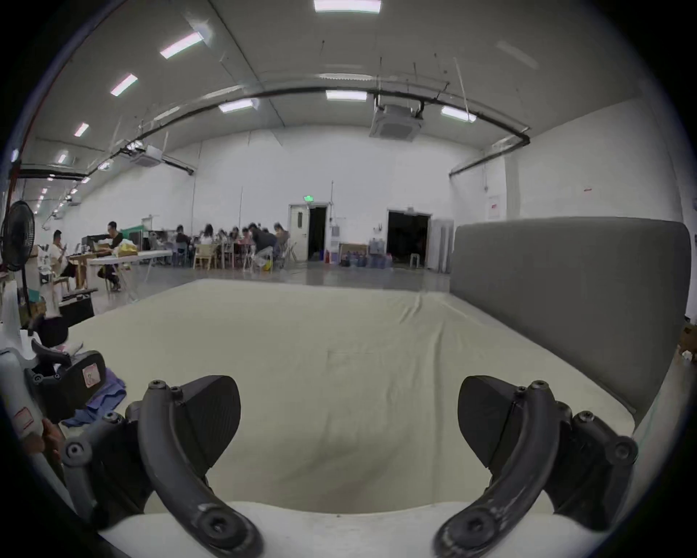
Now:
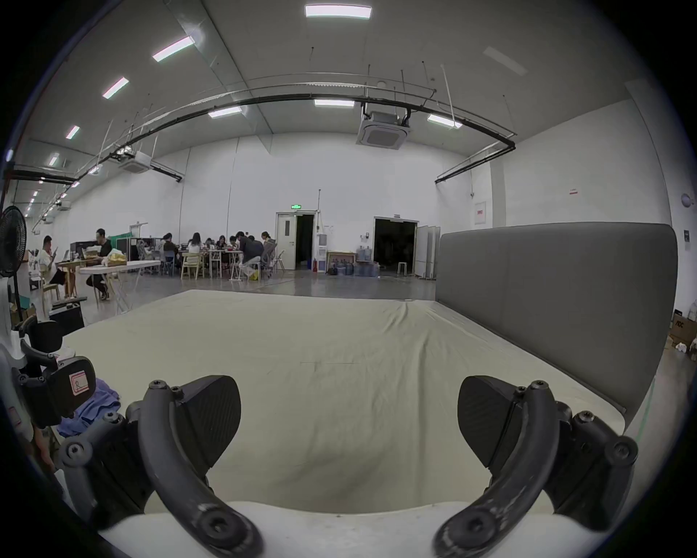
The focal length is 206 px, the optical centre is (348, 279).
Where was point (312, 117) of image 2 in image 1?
[324, 110]
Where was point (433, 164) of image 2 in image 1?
[447, 157]
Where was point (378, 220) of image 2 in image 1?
[391, 213]
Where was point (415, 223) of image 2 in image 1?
[428, 217]
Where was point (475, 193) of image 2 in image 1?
[488, 187]
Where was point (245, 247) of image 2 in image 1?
[257, 239]
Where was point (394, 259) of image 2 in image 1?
[407, 251]
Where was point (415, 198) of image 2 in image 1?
[428, 191]
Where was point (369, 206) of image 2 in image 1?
[382, 198]
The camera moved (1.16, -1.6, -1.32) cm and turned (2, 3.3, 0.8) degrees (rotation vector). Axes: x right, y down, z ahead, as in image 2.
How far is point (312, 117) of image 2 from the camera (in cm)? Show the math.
Same point in image 1: (324, 110)
Lens distortion: too large to triangulate
Depth: about 544.9 cm
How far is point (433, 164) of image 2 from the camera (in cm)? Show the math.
Same point in image 1: (447, 157)
Lens distortion: too large to triangulate
Depth: about 697.6 cm
